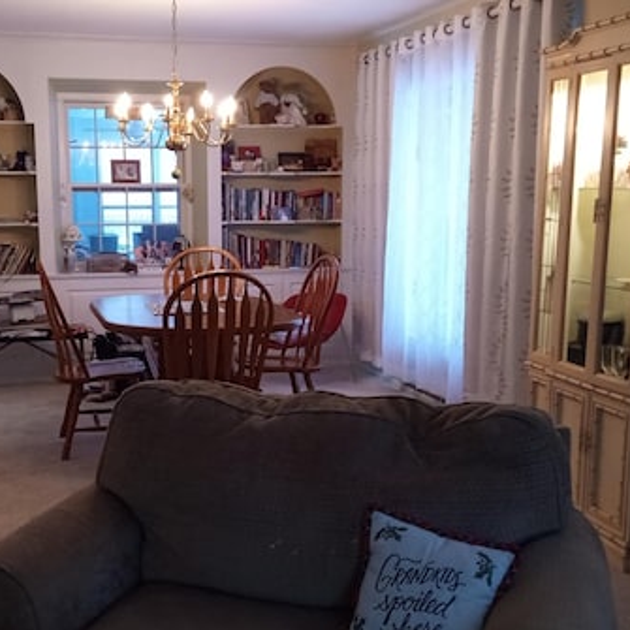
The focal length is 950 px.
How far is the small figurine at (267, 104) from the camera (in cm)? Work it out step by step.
Edges: (267, 79), (267, 124)
Physical size ≈ 32.0 cm
Apparent size = 124 − 79 = 45 px
Depth = focal length × physical size ÷ apparent size = 950 × 32.0 ÷ 45 = 675.6 cm
